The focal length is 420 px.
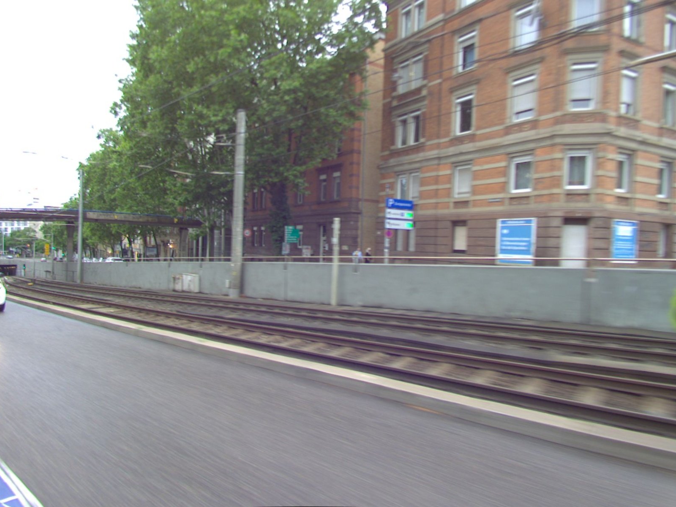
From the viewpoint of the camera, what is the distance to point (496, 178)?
71.5 feet

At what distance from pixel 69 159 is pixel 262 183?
1346cm

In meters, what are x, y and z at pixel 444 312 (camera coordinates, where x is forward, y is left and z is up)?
(12.10, -2.98, -1.63)

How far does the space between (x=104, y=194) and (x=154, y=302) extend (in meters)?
49.7

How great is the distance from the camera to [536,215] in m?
20.1

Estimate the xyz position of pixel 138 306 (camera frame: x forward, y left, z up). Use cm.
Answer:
(1529, 744, -192)

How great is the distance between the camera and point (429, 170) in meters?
25.1

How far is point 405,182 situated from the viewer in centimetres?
2653

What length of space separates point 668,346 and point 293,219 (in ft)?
79.7

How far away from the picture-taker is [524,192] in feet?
68.5

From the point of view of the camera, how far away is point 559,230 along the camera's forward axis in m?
19.3

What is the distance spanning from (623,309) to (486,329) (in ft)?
9.66

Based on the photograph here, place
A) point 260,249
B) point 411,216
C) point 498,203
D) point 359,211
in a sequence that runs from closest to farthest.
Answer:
point 498,203, point 411,216, point 359,211, point 260,249

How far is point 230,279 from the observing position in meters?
17.8

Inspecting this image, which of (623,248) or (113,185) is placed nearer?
(623,248)

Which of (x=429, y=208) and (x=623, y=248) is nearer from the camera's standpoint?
(x=623, y=248)

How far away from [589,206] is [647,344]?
508 inches

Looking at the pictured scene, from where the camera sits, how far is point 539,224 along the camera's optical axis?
19915mm

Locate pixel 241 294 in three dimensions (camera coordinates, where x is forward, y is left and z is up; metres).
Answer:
(18.11, 4.23, -1.75)

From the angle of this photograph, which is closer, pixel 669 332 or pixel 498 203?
pixel 669 332

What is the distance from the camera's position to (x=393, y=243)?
27199mm

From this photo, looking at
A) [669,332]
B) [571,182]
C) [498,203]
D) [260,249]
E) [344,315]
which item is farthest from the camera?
[260,249]

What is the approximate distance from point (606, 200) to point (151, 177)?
37955 millimetres
